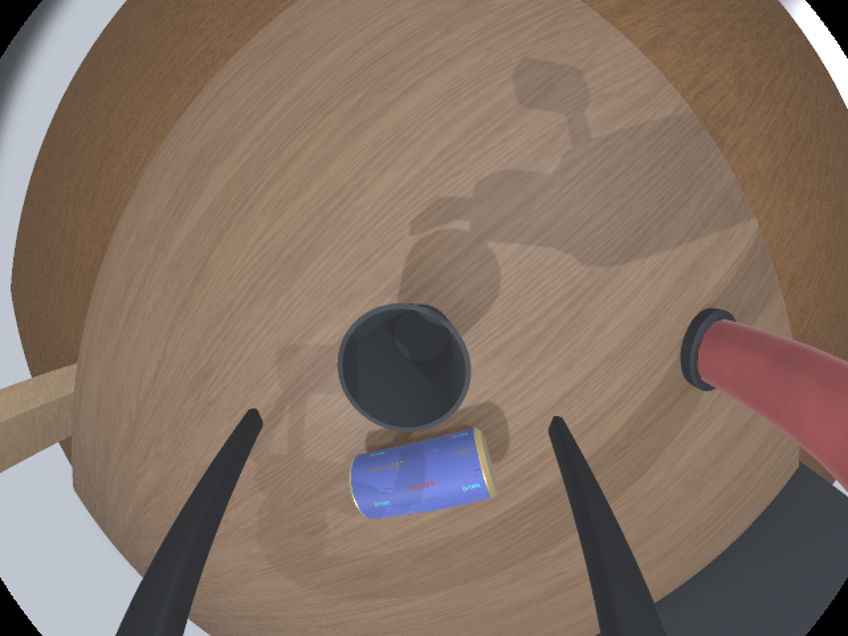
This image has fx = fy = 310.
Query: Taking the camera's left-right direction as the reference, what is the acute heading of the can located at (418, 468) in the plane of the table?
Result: 19 deg
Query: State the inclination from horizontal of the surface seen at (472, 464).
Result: 37 deg
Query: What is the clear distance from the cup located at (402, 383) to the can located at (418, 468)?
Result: 6 cm
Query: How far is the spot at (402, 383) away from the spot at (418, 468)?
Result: 7 cm
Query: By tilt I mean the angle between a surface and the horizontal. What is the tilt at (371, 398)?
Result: 83 deg
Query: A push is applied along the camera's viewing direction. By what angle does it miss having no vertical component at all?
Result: 80 deg
